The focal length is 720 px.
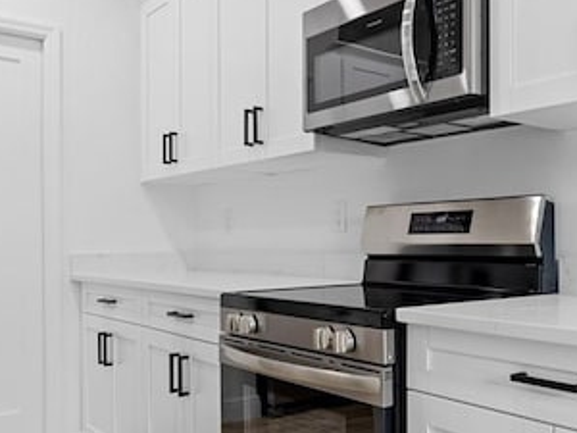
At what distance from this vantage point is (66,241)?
12.0 feet

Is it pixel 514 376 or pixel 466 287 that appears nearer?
pixel 514 376

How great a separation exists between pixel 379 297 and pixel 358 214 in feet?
2.62

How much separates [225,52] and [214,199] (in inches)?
39.4

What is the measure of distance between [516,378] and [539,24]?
0.81 metres

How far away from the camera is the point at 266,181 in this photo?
10.8 ft

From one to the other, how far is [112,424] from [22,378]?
0.61 metres

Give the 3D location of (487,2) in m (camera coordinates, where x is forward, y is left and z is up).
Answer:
(1.75, -0.49, 0.52)

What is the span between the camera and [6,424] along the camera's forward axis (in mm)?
3503

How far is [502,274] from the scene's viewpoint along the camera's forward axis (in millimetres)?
1963

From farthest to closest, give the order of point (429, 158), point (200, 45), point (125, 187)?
point (125, 187), point (200, 45), point (429, 158)

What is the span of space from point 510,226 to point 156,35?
2261mm

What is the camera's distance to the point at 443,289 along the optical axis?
83.9 inches

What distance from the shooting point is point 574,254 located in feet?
6.19

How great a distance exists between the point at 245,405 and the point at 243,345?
171 millimetres

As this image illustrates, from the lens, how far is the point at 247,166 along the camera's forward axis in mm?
2961

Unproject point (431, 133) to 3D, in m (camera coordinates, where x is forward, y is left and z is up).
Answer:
(2.24, -0.45, 0.26)

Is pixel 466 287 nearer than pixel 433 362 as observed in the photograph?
No

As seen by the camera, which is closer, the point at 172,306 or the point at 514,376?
the point at 514,376

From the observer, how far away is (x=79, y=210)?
12.1 feet

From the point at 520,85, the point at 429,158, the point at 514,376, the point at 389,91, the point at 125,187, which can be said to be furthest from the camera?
the point at 125,187

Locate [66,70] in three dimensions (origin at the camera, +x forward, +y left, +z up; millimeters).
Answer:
(3678, 1060, 703)

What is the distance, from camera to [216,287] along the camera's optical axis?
244 cm
